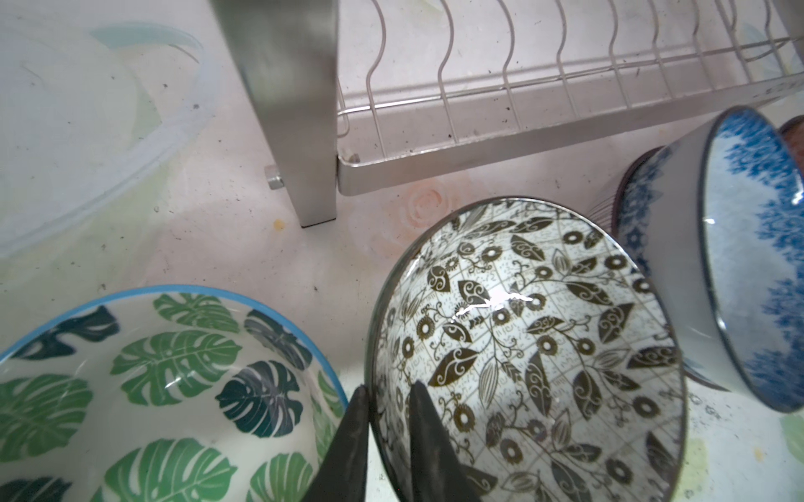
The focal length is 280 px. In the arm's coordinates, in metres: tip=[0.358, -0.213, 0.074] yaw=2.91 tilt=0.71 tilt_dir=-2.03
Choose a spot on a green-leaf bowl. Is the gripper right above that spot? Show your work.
Green-leaf bowl: pixel (166, 391)
Spot straight below the gripper: (385, 397)
Error right in the picture: about -0.091 m
Error up in the picture: about -0.003 m
Picture right, in the arm's axes = (cos(yaw), sin(yaw)) = (cos(2.91), sin(2.91)) = (-0.973, 0.230)
Picture up, in the arm's axes = (-sin(yaw), cos(yaw)) = (-0.230, -0.973)
Move = error right * picture right + error up * picture up = -0.091 * (-0.973, 0.230) + (-0.003) * (-0.230, -0.973) = (0.089, -0.018) m
Target = tip + move = (0.358, -0.213) + (0.089, -0.018) = (0.447, -0.231) m
Distance to move = sqrt(0.089^2 + (-0.018)^2) = 0.091 m
Lined up (within 0.02 m)? 0.091 >= 0.02, so no
